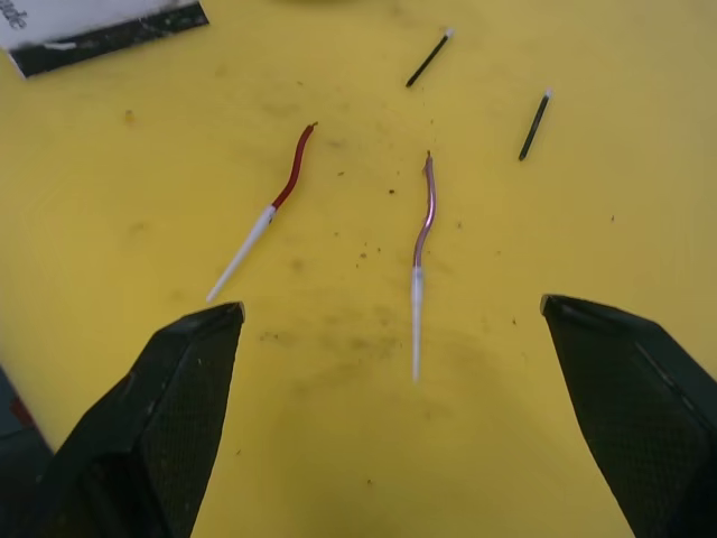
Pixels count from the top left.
The z-distance from the camera to the candles at (418, 285) is 18.0 centimeters.
The spot at (309, 154) has a depth from the camera of 19.3 centimeters.
As the crow flies, the candles at (418, 285) to the spot at (212, 413) is 11.2 centimeters.
